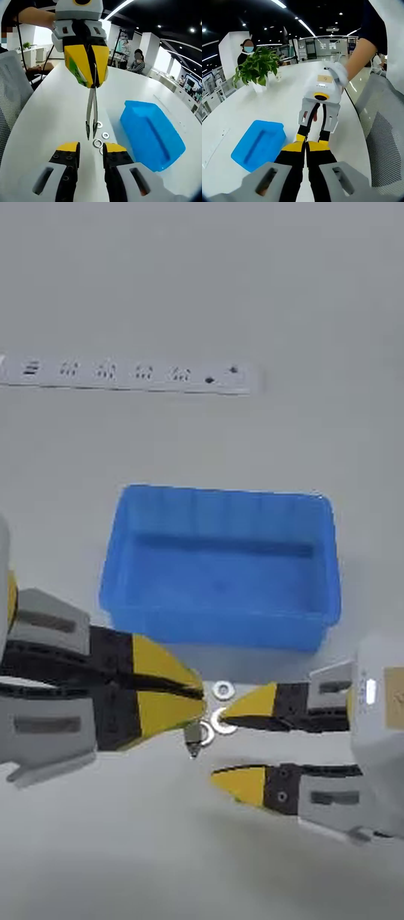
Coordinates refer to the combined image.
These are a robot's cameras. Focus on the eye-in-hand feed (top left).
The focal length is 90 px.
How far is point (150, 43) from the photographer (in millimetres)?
2979

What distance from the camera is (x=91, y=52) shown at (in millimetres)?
84

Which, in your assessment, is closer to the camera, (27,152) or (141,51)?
(27,152)

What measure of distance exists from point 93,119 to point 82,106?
49mm

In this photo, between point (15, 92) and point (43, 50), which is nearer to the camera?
point (15, 92)

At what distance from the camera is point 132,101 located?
0.204 meters

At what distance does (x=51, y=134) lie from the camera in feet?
0.444

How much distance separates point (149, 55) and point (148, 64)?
6.652ft

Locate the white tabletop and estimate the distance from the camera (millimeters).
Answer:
(53, 113), 178 millimeters

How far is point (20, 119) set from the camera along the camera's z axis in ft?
0.430

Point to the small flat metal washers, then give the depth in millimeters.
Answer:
(97, 143), 150 millimeters

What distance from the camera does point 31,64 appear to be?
2214mm

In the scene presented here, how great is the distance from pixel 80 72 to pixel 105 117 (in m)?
0.159

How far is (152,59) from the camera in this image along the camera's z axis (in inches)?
136.49

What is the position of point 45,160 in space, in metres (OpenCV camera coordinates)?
(-0.082, 0.092, 0.094)

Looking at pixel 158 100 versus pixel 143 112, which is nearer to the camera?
pixel 143 112

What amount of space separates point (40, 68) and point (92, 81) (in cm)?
97.5

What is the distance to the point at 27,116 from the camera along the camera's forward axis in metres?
0.145

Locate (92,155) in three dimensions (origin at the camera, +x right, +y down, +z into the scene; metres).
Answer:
(-0.013, 0.091, 0.128)
